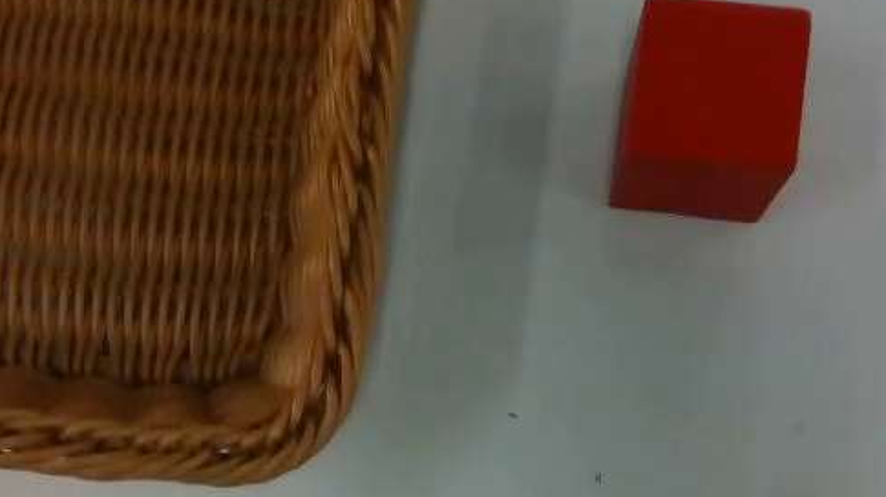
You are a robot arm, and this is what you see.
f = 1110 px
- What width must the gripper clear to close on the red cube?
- About 51 mm
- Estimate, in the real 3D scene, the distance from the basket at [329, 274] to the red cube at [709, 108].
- About 122 mm
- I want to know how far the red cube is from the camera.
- About 328 mm
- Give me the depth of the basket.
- About 313 mm
